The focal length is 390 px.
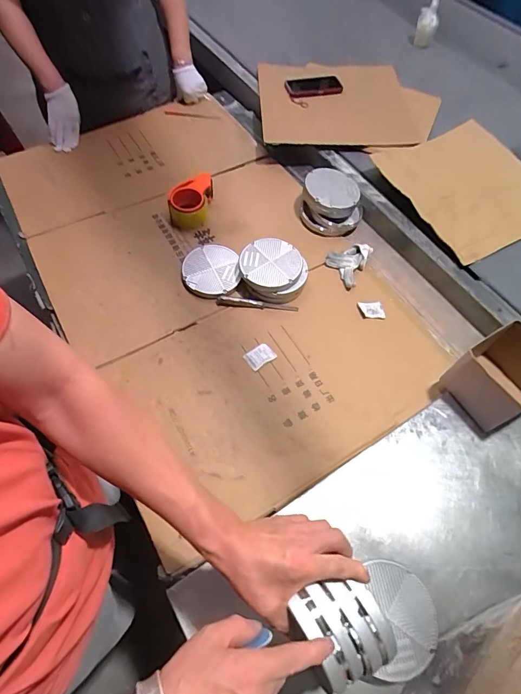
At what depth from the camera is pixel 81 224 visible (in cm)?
89.2

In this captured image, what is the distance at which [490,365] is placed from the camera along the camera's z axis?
0.735 m

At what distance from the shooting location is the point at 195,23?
3.772 ft

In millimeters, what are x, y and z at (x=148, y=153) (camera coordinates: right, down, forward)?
(-295, -510, 1018)

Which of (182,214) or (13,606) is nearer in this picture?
(13,606)

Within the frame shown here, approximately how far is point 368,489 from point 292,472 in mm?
130

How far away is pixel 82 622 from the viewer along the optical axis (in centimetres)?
43.6

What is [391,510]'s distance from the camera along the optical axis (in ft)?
2.088

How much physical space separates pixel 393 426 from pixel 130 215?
0.745 m

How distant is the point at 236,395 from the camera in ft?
2.388

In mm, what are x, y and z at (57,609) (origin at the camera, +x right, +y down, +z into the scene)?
(-196, 254, 374)

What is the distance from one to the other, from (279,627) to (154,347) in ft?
1.734

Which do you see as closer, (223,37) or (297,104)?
(297,104)

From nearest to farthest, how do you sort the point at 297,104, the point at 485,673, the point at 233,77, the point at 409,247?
1. the point at 485,673
2. the point at 409,247
3. the point at 297,104
4. the point at 233,77

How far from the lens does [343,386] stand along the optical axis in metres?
0.751

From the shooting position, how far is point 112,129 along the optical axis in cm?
104.2

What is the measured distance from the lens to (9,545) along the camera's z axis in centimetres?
30.1

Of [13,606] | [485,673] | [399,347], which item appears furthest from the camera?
[399,347]

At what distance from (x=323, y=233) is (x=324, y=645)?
2.600ft

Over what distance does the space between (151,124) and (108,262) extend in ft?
1.558

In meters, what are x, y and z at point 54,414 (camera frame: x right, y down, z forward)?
(-0.196, 0.065, 0.368)

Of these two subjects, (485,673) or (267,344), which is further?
(267,344)

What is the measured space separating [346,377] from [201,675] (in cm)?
53.7
